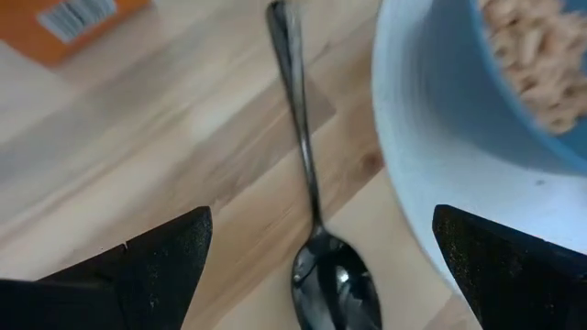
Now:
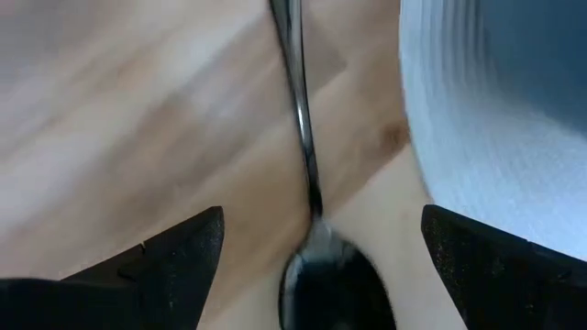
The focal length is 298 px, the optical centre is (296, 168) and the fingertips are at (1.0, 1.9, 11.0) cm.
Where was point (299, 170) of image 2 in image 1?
[302, 187]
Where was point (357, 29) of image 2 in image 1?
[342, 86]
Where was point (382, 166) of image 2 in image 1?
[364, 184]
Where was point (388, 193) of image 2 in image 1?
[369, 204]
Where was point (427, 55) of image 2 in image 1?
[393, 102]
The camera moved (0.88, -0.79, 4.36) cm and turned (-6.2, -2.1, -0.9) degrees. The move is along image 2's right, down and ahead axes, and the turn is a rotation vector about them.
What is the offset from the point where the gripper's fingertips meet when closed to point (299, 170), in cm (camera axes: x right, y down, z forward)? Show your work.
Same point in image 1: (302, 187)
Lens distortion: small
Without the rotation = (302, 187) rotated by (6.2, 2.1, 0.9) degrees = (313, 155)
Shift in y = 155 - 170 = -15 px
Pixels from centre = 155 - 168 = -13 px
Depth = (focal length * move down - pixels from centre * move ahead) / shift = (298 * (-0.79) - (-13) * 4.36) / (-15) = (-235.42 - (-56.68)) / (-15) = -178.74 / (-15) = 11.9 cm
Right of the camera = (x - centre x) * depth / focal length = (299 - 296) * 11.9 / 298 = 0.1 cm
Down from the camera = (y - centre y) * depth / focal length = (170 - 168) * 11.9 / 298 = 0.1 cm
Offset = (right, down, depth) - fingertips = (0.1, 0.1, 11.9) - (1.0, 1.9, 11.0) = (-0.9, -1.8, 0.9) cm
Would the fingertips close on that exact spot? no
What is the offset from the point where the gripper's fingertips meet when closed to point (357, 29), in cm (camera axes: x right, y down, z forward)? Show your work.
Same point in image 1: (342, 86)
Lens distortion: small
Without the rotation = (342, 86) rotated by (6.2, 2.1, 0.9) degrees = (357, 50)
Shift in y = 50 - 29 = 21 px
Pixels from centre = 50 - 168 = -118 px
Depth = (focal length * move down - pixels from centre * move ahead) / shift = (298 * (-0.79) - (-118) * 4.36) / 21 = (-235.42 - (-514.48)) / 21 = 279.06 / 21 = 13.3 cm
Right of the camera = (x - centre x) * depth / focal length = (357 - 296) * 13.3 / 298 = 2.7 cm
Down from the camera = (y - centre y) * depth / focal length = (29 - 168) * 13.3 / 298 = -6.2 cm
Offset = (right, down, depth) - fingertips = (2.7, -6.2, 13.3) - (1.0, 1.9, 11.0) = (1.7, -8.1, 2.3) cm
Would the fingertips close on that exact spot? no
